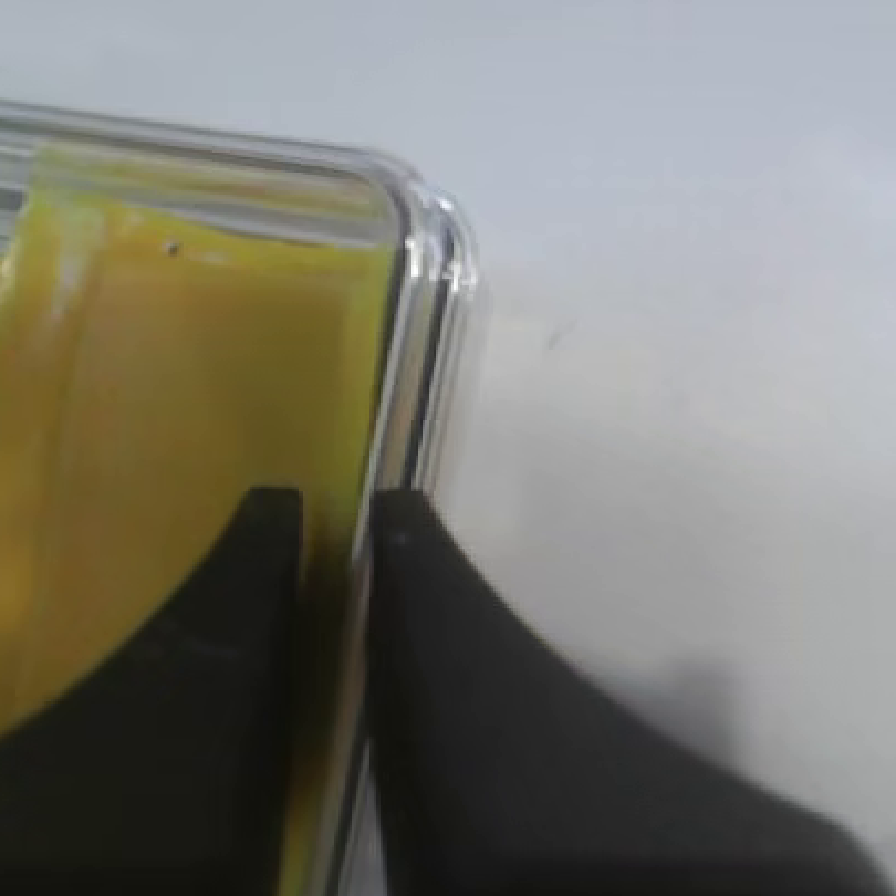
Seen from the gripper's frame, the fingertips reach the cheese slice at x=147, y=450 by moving 3 centimetres left, 0 centimetres up and 4 centimetres forward.
